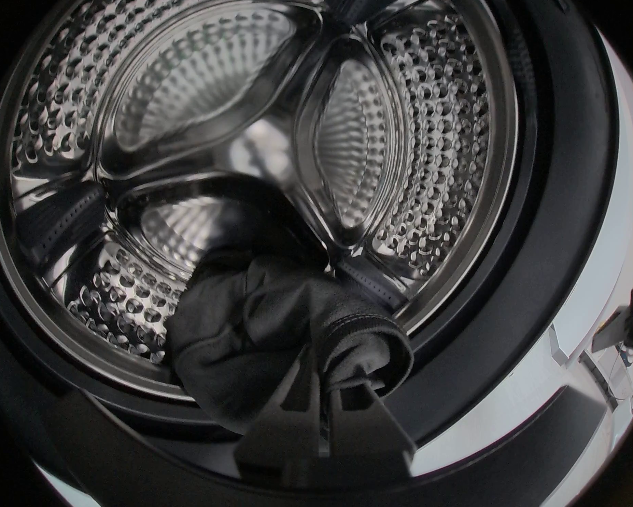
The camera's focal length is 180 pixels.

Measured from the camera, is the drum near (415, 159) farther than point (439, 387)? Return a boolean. true
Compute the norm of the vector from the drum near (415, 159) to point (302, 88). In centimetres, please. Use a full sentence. As the crow flies, the drum near (415, 159) to point (302, 88) is 21 cm.
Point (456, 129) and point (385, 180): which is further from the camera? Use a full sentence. When point (456, 129) and point (385, 180) are compared by camera distance, the farther is point (385, 180).
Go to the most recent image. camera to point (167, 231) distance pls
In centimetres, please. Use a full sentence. The distance from the camera to point (167, 231) is 23 cm.
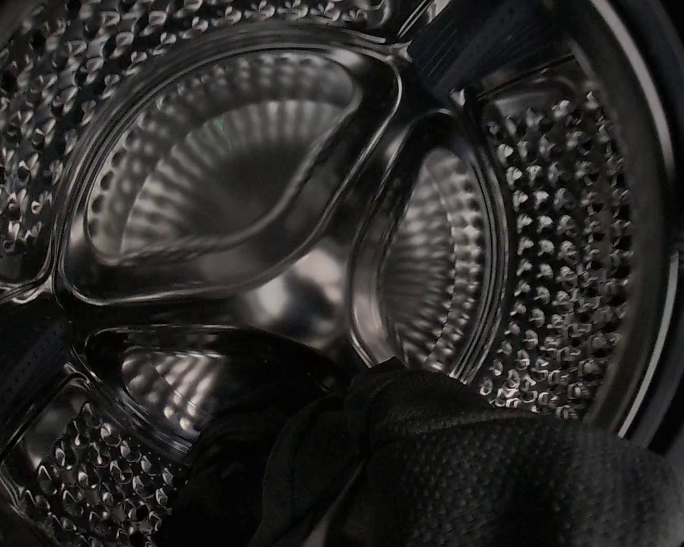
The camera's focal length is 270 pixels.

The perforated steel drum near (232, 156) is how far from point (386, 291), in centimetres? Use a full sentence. From point (386, 291) to the perforated steel drum near (232, 156) it is 20 cm.
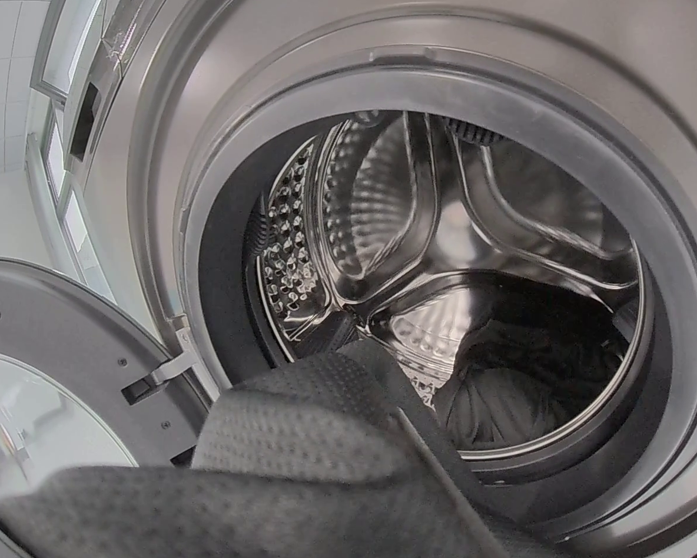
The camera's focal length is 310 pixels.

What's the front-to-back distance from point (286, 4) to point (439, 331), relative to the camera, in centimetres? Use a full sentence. The range offset of point (439, 331) beyond point (286, 4) is 39 cm.
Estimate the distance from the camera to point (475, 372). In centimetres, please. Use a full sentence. Seen from the camera, point (475, 372) lies at a depth of 40 cm.
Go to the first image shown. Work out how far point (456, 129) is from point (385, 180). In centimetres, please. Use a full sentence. In the real scene, point (456, 129) and point (385, 180) are separated by 16 cm, point to point.
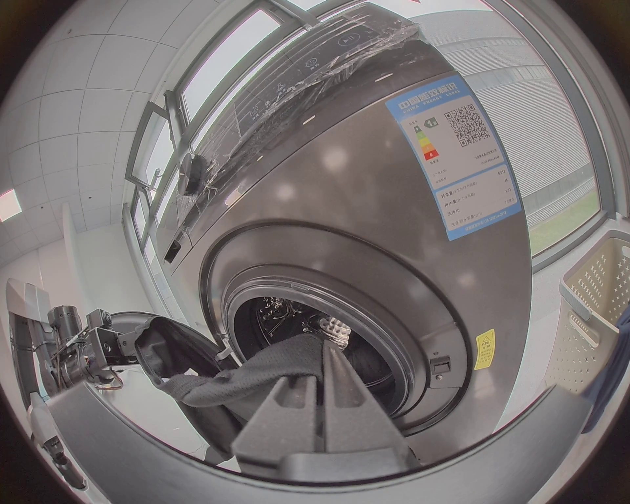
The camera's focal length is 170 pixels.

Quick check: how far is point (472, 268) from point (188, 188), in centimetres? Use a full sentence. The estimated distance from point (188, 188) to point (472, 268) is 31 cm.
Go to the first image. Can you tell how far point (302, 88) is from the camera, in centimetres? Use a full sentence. From the lens, point (302, 88) is about 17 cm away.
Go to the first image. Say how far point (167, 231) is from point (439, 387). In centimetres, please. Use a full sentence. The vector from point (167, 231) to point (439, 387) has a length of 37 cm.
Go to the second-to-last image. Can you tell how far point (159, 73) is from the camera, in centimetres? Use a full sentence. In camera coordinates, point (159, 73) has a depth of 15 cm.
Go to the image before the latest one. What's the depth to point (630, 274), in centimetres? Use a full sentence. The camera depth at point (630, 274) is 31 cm.
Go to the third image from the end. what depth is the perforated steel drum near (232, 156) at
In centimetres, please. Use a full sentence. From the look of it, the perforated steel drum near (232, 156) is 24 cm from the camera.
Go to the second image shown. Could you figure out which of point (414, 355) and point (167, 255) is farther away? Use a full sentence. Measured from the camera, the farther of point (414, 355) and point (167, 255) is point (414, 355).
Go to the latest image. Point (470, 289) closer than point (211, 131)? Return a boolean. true
